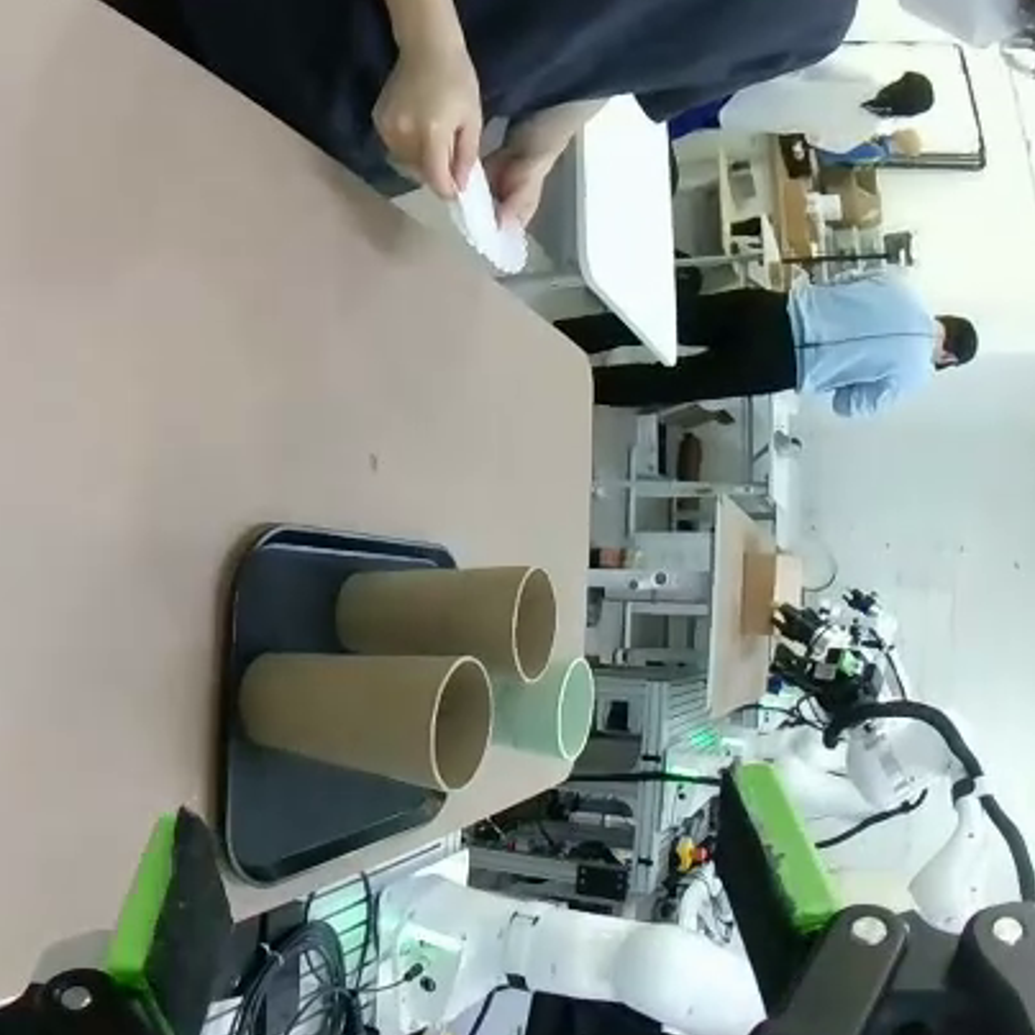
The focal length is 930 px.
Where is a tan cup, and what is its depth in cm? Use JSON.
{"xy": [408, 718], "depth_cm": 54.6}
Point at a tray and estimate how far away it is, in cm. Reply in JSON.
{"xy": [298, 813], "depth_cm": 68.8}
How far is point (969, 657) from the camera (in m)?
4.210
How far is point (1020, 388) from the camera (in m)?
4.098
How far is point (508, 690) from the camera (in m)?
0.738
